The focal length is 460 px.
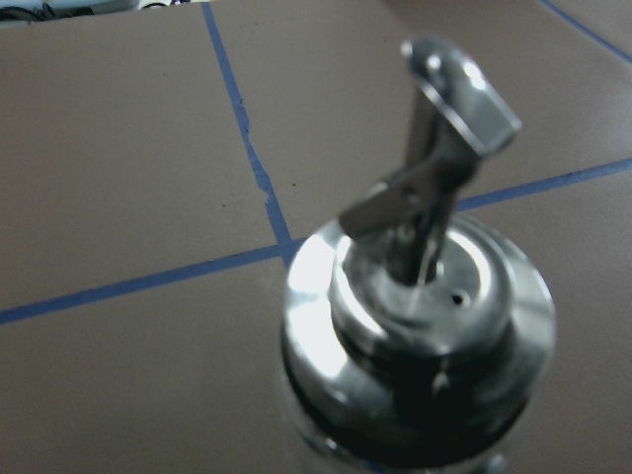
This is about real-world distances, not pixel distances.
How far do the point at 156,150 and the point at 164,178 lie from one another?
3.5cm

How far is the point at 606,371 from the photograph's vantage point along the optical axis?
251 mm

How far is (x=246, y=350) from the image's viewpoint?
25.8 centimetres

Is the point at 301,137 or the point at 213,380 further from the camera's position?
the point at 301,137

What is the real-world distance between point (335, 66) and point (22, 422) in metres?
0.385

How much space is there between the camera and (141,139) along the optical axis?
38.0 centimetres

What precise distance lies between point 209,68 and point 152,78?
5.6 cm

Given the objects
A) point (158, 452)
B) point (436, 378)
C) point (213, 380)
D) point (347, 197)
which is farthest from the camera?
point (347, 197)

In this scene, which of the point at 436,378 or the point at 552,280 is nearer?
the point at 436,378

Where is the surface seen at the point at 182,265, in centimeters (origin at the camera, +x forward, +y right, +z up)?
(29.7, -8.8, -1.9)

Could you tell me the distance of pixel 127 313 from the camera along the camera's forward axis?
273mm

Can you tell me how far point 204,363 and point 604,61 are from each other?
0.484 metres

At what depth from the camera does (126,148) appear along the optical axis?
1.223 ft

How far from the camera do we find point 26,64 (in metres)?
0.457

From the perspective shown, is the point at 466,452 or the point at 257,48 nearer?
the point at 466,452

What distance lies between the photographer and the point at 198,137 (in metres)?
0.383

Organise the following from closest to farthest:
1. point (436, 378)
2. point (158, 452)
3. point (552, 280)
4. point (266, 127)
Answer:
point (436, 378)
point (158, 452)
point (552, 280)
point (266, 127)

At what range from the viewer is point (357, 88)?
43.1 centimetres

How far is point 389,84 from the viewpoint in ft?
1.432

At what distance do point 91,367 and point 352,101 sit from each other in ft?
0.987

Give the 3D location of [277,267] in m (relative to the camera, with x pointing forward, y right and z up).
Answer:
(0.296, -0.025, -0.021)

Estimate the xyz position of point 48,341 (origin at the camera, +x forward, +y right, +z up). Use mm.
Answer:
(261, -154, -61)

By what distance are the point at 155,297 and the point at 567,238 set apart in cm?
27.5
